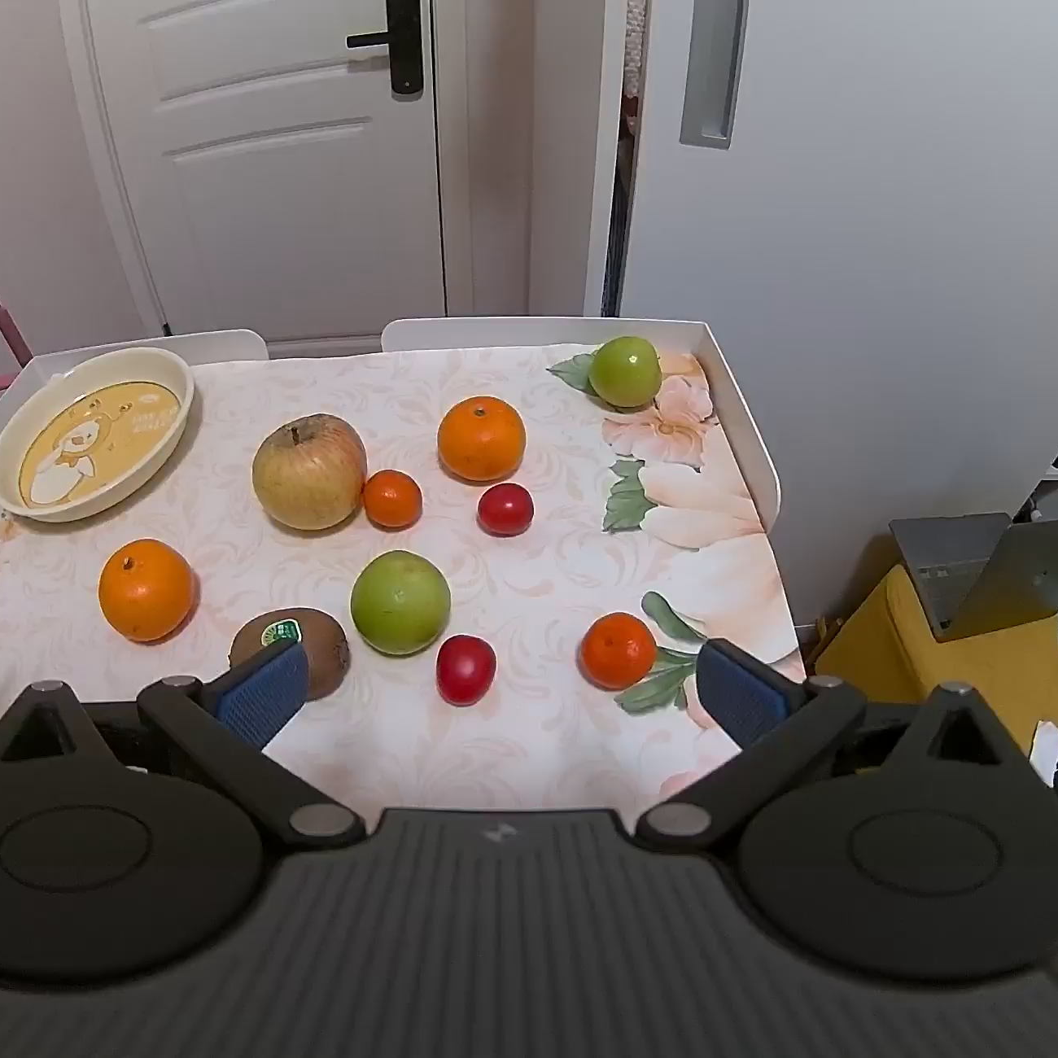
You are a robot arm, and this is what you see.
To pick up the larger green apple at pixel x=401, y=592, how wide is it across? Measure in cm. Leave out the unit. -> 5.2
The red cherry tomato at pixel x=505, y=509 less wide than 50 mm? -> Yes.
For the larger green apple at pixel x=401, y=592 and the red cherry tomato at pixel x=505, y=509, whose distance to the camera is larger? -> red cherry tomato
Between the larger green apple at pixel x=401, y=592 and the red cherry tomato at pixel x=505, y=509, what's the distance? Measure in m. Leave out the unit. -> 0.092
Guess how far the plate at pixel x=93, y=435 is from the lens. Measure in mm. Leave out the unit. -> 432
